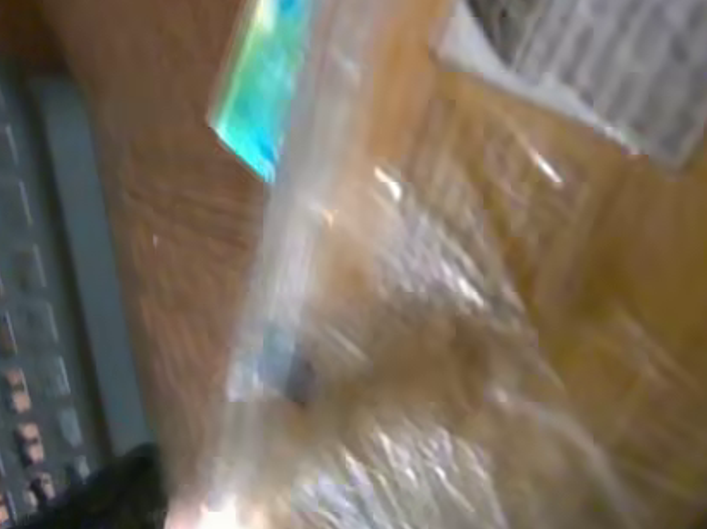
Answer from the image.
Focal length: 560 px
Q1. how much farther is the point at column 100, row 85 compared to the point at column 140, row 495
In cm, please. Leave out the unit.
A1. 24.4

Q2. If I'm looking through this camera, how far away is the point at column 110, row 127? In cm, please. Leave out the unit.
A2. 32.6

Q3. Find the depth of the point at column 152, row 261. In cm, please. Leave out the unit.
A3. 32.0

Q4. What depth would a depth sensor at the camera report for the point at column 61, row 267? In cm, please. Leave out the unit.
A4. 35.8

